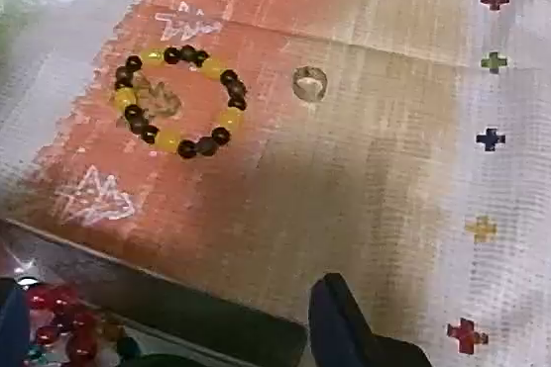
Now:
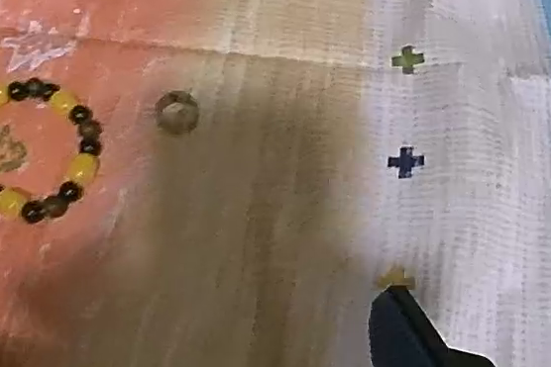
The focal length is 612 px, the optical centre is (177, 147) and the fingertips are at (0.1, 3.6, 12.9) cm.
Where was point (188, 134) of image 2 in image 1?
[317, 102]
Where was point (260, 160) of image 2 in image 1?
[375, 128]
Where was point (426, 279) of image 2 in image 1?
[504, 231]
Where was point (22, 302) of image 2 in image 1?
[174, 220]
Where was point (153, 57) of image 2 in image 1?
[288, 41]
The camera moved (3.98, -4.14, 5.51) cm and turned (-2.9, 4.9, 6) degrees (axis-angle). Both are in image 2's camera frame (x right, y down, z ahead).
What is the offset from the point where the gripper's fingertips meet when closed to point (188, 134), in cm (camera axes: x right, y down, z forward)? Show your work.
Match in image 1: (317, 102)
Lens distortion: small
With the camera's turn undone = (317, 102) rotated by (2.9, -4.9, -6) degrees = (257, 60)
Disparity in y = 60 - 134 = -74 px
Pixels from centre = 60 - 147 = -87 px
Depth = (focal length × move down - pixels from centre × move ahead) / disparity = (612 × (-4.14) - (-87) × 5.51) / (-74) = (-2533.68 - (-479.37)) / (-74) = -2054.31 / (-74) = 27.8 cm
Right of the camera = (x - centre x) × depth / focal length = (188 - 177) × 27.8 / 612 = 0.5 cm
Down from the camera = (y - centre y) × depth / focal length = (134 - 147) × 27.8 / 612 = -0.6 cm
From the fingertips = (right, down, depth) - fingertips = (0.5, -0.6, 27.8) - (0.1, 3.6, 12.9) = (0.4, -4.2, 14.9) cm
Between the fingers? no
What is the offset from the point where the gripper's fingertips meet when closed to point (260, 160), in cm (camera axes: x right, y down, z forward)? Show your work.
Match in image 1: (375, 128)
Lens distortion: small
With the camera's turn undone = (375, 128) rotated by (2.9, -4.9, -6) degrees = (315, 80)
Disparity in y = 80 - 160 = -80 px
Pixels from centre = 80 - 147 = -67 px
Depth = (focal length × move down - pixels from centre × move ahead) / disparity = (612 × (-4.14) - (-67) × 5.51) / (-80) = (-2533.68 - (-369.17)) / (-80) = -2164.51 / (-80) = 27.1 cm
Right of the camera = (x - centre x) × depth / focal length = (260 - 177) × 27.1 / 612 = 3.7 cm
Down from the camera = (y - centre y) × depth / focal length = (160 - 147) × 27.1 / 612 = 0.6 cm
From the fingertips = (right, down, depth) - fingertips = (3.7, 0.6, 27.1) - (0.1, 3.6, 12.9) = (3.6, -3.0, 14.2) cm
Between the fingers? no
